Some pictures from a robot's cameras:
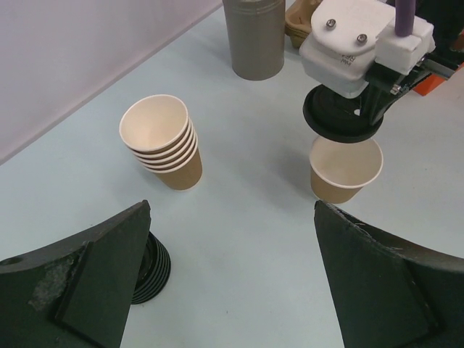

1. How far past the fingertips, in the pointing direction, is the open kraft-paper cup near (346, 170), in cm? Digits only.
19.7
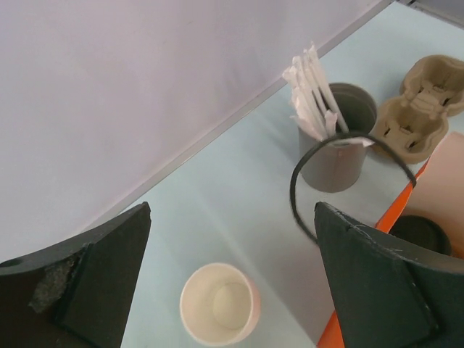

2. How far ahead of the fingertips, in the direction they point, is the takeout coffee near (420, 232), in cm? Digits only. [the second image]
7.4
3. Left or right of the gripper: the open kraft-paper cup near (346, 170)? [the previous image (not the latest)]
right
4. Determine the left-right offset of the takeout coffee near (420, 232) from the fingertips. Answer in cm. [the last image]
right 21.8
